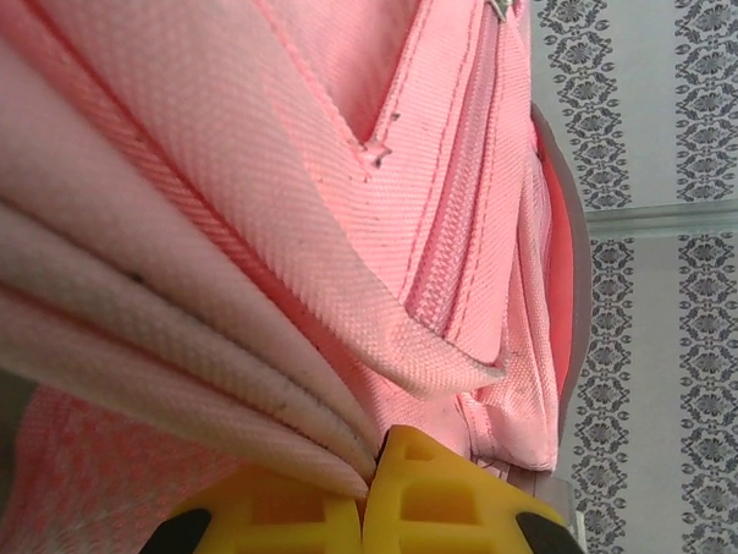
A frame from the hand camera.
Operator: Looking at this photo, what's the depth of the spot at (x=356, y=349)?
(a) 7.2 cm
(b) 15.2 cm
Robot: (a) 7.2 cm
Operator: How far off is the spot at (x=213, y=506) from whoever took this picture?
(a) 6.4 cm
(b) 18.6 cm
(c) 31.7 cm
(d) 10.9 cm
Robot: (a) 6.4 cm
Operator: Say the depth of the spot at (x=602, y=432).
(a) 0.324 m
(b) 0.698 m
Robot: (b) 0.698 m
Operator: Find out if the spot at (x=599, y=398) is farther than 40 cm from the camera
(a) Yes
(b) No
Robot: (a) Yes
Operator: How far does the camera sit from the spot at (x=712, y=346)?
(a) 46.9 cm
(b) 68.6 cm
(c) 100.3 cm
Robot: (b) 68.6 cm
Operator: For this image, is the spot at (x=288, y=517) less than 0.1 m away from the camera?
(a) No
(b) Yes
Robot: (b) Yes
